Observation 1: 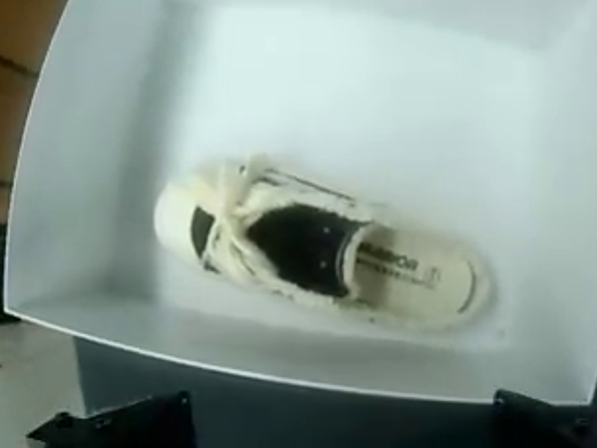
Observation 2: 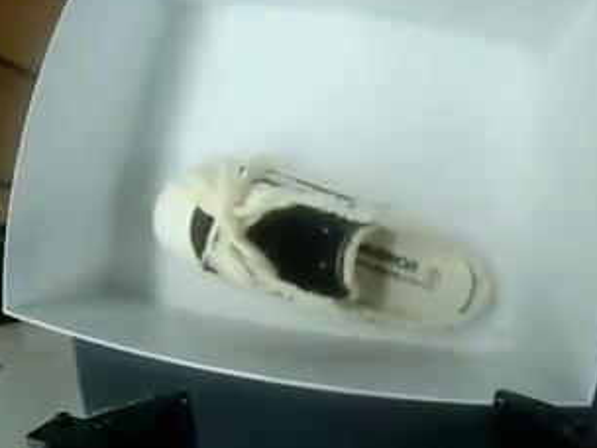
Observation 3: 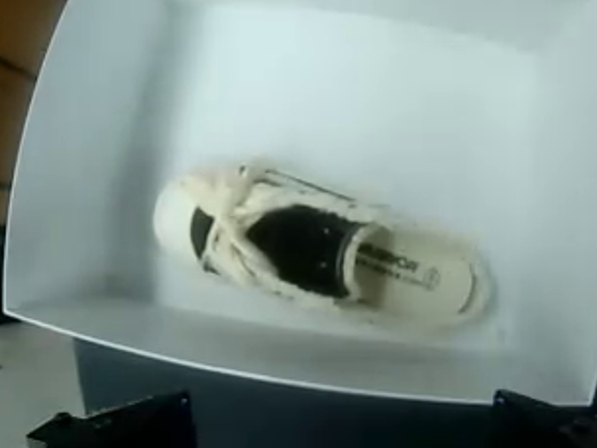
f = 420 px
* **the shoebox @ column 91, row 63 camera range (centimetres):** 28
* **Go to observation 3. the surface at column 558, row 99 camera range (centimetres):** 28
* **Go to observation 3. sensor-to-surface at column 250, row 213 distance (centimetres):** 28
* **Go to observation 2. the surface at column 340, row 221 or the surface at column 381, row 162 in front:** surface at column 340, row 221
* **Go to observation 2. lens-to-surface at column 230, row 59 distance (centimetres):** 36
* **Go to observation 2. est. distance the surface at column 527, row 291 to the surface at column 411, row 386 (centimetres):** 16
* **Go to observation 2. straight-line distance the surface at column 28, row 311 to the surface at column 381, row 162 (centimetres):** 30
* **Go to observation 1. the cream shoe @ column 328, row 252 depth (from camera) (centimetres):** 26
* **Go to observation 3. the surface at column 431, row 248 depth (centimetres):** 31
